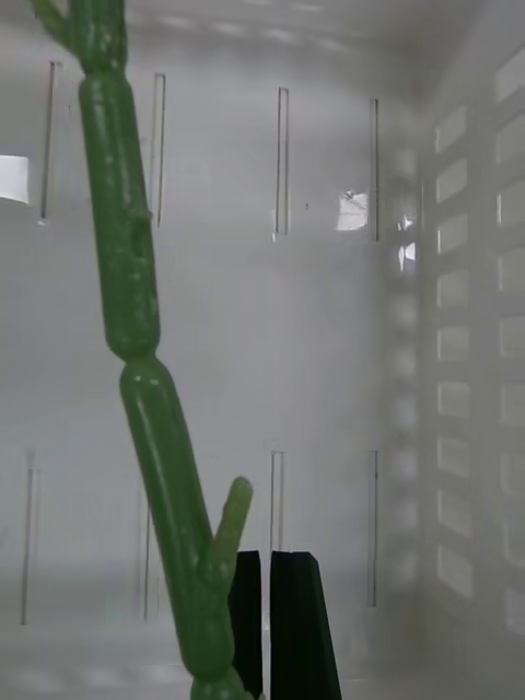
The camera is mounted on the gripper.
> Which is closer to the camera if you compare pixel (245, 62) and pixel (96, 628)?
pixel (96, 628)
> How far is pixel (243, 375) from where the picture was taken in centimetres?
20.2 centimetres
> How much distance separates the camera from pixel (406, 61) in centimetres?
21.6 centimetres
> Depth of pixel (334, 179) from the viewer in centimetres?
21.4 centimetres
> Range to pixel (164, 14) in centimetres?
19.5 centimetres
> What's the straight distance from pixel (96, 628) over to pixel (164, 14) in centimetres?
27.5 centimetres
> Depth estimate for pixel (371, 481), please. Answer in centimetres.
20.8 centimetres
